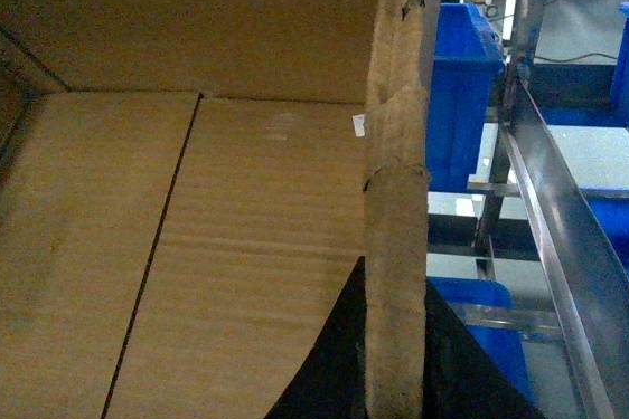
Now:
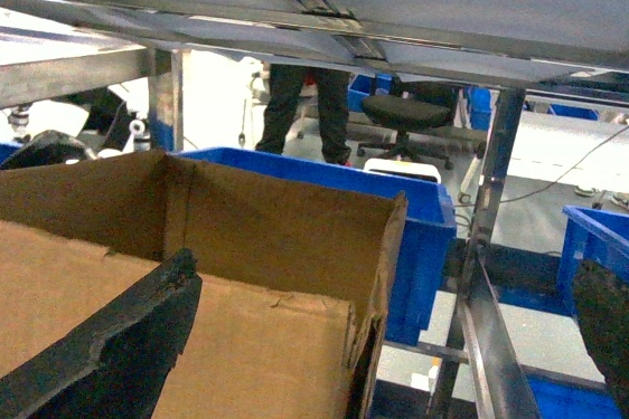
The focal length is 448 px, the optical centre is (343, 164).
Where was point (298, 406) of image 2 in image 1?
hidden
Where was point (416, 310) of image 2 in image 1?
[463, 153]
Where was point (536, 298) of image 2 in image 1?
[586, 114]
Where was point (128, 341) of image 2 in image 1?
on the gripper
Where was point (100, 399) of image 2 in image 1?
on the gripper
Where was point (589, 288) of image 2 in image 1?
on the gripper
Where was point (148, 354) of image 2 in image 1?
on the gripper
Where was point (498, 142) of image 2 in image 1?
out of view
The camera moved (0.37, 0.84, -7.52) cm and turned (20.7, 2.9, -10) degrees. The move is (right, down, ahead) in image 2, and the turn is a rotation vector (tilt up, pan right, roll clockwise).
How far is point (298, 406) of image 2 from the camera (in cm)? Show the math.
Match in image 1: hidden, so can't triangulate
Estimated depth ≈ 21.9 cm
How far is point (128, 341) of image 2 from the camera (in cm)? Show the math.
Match in image 1: it moves with the camera, so can't triangulate
Estimated depth ≈ 7.3 cm
